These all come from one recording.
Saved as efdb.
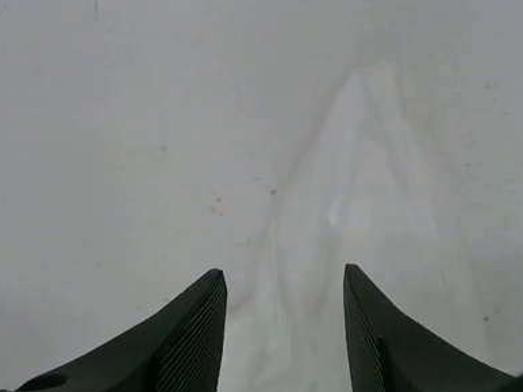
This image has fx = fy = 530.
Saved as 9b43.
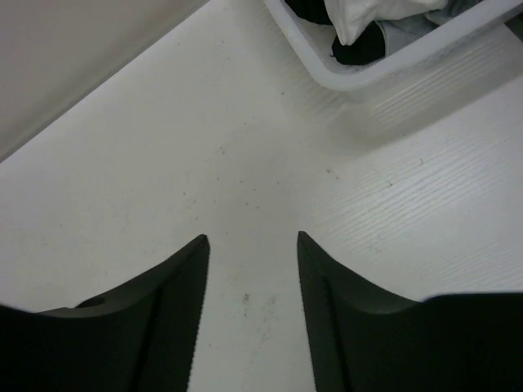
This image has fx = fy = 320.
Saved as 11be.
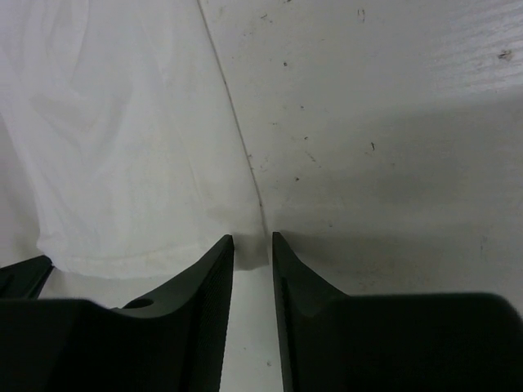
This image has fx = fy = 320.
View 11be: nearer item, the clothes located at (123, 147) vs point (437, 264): point (437, 264)
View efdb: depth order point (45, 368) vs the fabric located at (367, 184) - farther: point (45, 368)
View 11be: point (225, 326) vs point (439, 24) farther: point (225, 326)
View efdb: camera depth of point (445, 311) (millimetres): 251
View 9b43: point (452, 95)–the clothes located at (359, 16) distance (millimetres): 125
